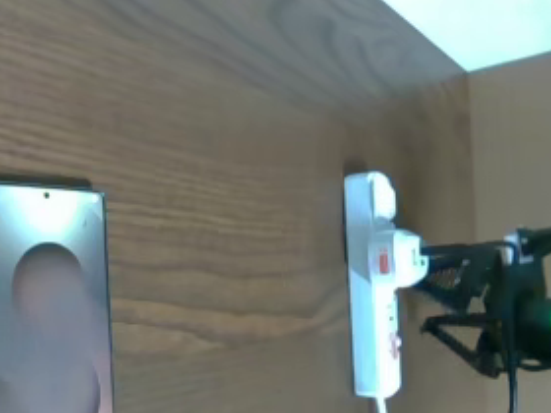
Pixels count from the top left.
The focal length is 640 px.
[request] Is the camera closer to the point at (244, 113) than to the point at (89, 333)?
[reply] no
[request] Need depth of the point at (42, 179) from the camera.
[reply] 31.1 cm
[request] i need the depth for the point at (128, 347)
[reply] 35.0 cm
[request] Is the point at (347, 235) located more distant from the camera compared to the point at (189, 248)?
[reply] yes
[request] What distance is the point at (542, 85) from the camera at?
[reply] 96.6 cm
